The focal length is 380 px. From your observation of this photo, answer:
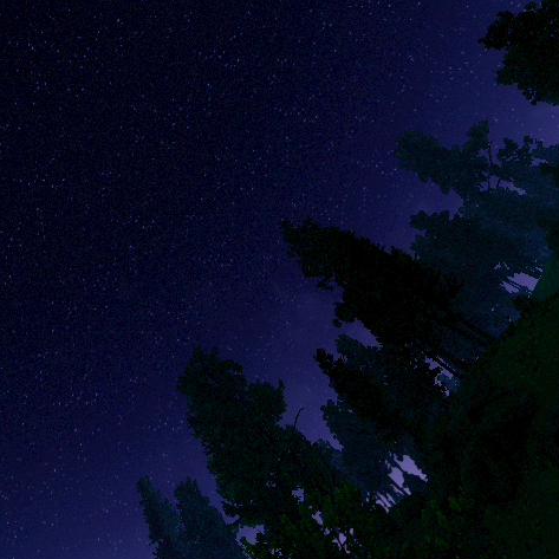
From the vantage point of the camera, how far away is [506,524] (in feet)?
77.9

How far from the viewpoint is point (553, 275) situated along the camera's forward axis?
7276cm

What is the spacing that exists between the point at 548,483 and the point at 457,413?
6.03 meters

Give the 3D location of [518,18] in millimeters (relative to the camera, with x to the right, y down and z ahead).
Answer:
(25574, -28506, 42703)

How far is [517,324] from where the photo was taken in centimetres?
2505

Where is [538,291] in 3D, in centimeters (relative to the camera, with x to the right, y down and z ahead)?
(4946, 201, 7906)

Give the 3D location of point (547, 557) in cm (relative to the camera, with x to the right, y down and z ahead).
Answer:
(1259, 1318, 2005)

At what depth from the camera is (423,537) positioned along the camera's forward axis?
105ft

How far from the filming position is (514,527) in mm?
22917

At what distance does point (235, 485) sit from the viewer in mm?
76134

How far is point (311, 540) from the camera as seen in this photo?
8.83m

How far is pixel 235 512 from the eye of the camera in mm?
77967

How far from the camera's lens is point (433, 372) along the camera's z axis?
39.4 meters
